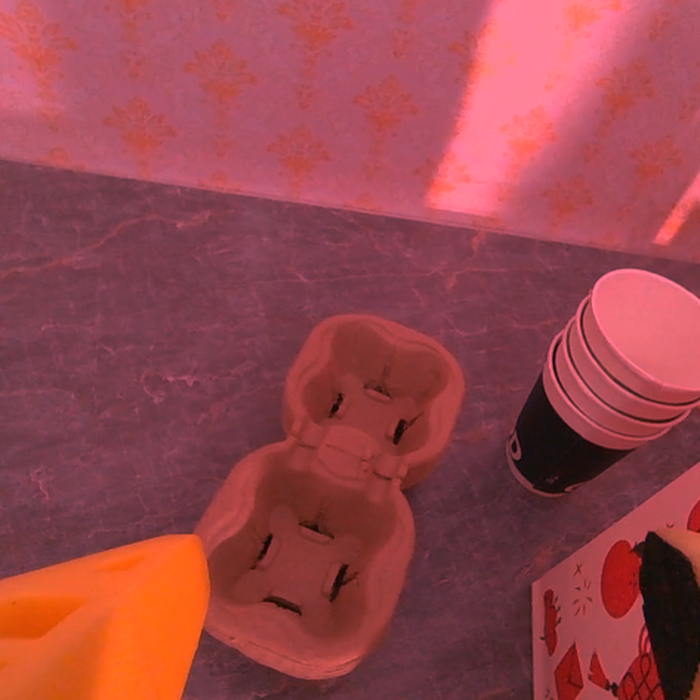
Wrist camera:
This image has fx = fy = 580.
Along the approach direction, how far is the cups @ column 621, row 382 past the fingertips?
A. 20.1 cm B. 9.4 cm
A.
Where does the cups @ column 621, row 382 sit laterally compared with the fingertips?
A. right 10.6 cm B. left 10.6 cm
A.
